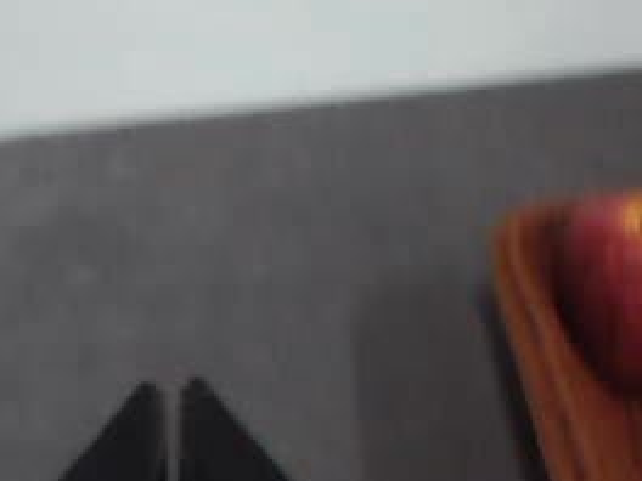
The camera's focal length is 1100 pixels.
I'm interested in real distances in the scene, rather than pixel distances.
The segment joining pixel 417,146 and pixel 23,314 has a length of 0.273 m.
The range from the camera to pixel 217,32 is 0.748 m.
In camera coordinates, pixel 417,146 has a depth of 0.709 m.
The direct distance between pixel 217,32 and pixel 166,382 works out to 0.313 m.
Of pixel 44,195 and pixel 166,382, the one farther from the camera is pixel 44,195.
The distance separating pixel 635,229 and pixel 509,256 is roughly 0.050 m.
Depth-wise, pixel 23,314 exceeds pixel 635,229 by 0.140 m.
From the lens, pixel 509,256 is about 0.464 m away.
